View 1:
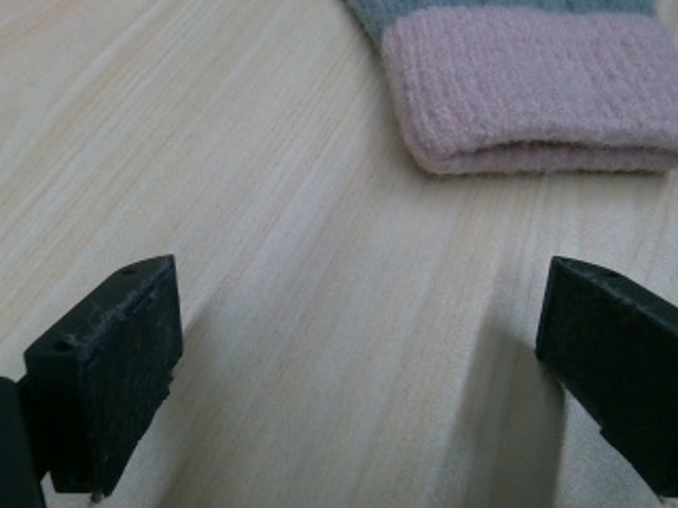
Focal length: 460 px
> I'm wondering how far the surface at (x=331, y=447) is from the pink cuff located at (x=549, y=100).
It's about 102 millimeters.
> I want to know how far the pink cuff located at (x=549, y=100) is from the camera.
Roughly 122 millimeters.
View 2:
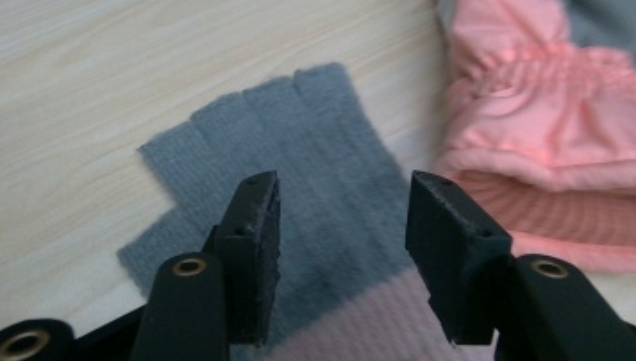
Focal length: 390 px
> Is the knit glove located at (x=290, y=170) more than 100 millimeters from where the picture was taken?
Yes.
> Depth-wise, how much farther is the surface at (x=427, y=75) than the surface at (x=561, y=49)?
by 48 millimeters
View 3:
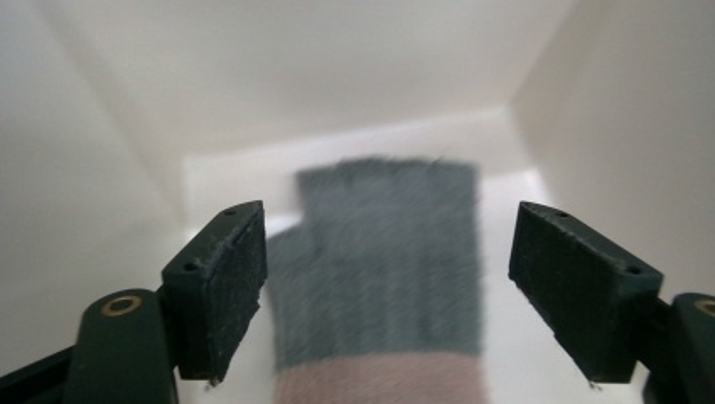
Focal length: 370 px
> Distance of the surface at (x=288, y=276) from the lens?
197 millimeters.
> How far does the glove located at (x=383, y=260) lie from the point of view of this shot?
203 millimeters, roughly.
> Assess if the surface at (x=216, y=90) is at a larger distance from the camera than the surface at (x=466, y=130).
No.
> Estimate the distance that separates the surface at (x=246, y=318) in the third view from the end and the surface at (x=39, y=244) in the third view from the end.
roughly 58 millimeters
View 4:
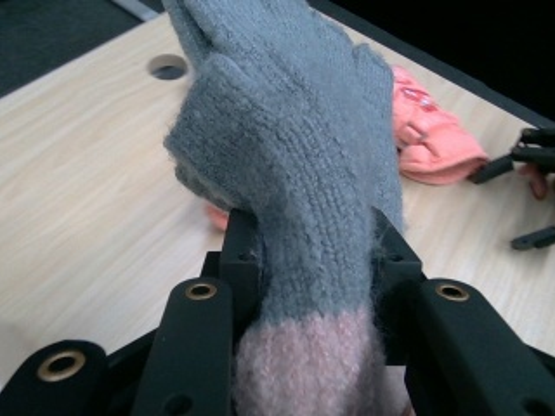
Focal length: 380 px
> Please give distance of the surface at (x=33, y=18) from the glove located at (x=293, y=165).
Close to 1754 millimeters.
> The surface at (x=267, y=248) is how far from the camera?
The depth is 88 millimeters.
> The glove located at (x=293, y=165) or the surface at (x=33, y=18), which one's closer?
The glove located at (x=293, y=165) is nearer.
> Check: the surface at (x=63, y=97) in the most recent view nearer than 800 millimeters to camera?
Yes.
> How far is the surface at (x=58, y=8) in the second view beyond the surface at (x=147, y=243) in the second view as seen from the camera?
56 millimeters farther.
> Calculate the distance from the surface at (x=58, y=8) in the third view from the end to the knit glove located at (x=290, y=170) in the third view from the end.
Looks like 160 millimeters.
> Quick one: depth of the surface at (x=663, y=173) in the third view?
About 146 millimeters from the camera.
